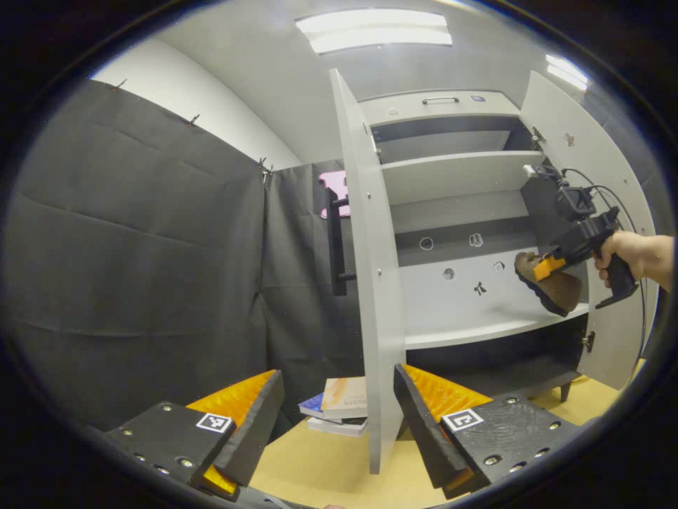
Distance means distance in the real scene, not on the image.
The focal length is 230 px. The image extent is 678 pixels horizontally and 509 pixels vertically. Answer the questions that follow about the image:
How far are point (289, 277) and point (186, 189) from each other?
81.8 centimetres

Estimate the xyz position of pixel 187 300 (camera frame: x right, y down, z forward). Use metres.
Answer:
(-0.702, 0.242, 0.861)

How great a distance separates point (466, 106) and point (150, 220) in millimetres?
1320

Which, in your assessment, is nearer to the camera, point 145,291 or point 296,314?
point 145,291

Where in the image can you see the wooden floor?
(323,470)

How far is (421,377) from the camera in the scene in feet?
0.43

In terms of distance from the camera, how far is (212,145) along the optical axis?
44.82 inches

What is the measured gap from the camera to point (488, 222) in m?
0.63

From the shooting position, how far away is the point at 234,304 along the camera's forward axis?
111.0 cm

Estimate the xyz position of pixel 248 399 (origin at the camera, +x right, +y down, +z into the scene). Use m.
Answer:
(-0.056, 0.102, 0.105)

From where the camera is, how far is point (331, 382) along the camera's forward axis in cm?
77.6

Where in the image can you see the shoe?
[554,290]

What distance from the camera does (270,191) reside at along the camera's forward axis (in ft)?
4.80

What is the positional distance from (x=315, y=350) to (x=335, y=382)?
0.40m

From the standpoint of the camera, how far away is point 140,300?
2.110ft

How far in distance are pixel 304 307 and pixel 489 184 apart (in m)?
1.11

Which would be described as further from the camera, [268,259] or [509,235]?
[268,259]

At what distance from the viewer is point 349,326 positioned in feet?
3.68

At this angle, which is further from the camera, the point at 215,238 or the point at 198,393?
the point at 215,238
